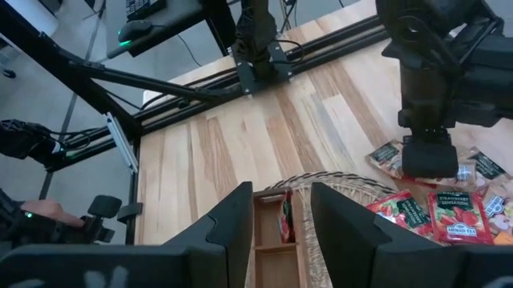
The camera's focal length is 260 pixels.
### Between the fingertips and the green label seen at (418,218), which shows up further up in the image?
the fingertips

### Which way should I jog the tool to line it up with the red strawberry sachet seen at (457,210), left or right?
right

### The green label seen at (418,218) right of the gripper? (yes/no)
yes

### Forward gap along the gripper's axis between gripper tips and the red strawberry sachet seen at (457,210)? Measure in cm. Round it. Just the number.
22

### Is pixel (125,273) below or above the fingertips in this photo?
below

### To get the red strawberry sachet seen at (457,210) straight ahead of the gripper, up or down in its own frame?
down

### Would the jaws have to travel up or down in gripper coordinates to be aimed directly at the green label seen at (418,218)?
down

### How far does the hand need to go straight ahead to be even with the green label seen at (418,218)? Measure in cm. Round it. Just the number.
22

